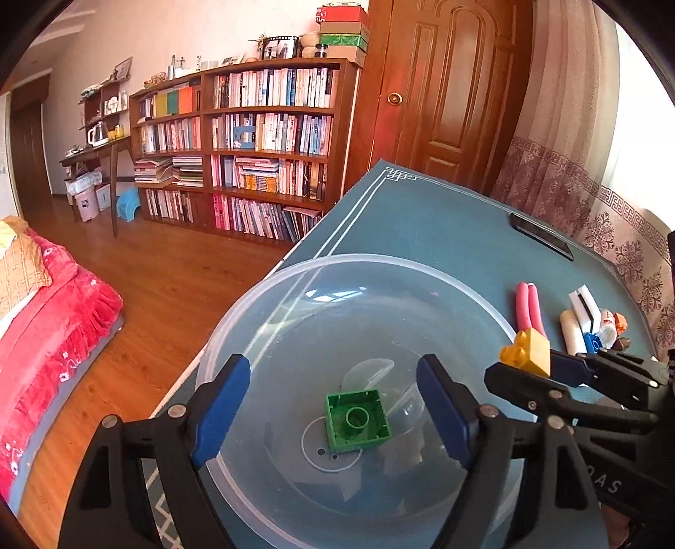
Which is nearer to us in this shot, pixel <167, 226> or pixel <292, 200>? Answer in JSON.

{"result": "pixel <292, 200>"}

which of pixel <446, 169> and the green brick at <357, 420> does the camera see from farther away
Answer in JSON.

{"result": "pixel <446, 169>"}

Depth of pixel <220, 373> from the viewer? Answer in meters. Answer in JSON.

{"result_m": 0.09}

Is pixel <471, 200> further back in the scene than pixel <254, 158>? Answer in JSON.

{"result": false}

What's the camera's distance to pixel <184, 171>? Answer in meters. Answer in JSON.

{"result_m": 1.36}

